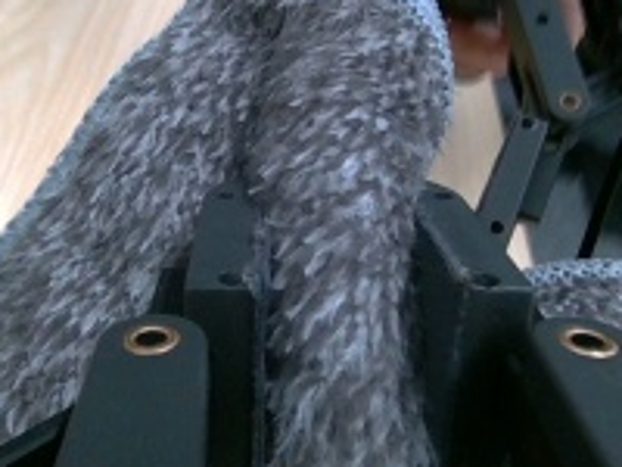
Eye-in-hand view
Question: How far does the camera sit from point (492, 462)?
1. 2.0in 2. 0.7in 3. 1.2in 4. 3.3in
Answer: 4

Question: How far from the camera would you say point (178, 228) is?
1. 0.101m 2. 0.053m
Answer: 1

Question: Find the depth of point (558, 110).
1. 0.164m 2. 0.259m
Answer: 1

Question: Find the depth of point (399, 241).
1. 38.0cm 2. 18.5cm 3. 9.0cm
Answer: 3

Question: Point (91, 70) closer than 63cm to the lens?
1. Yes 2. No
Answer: 1

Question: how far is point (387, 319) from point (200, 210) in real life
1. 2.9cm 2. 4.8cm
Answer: 1

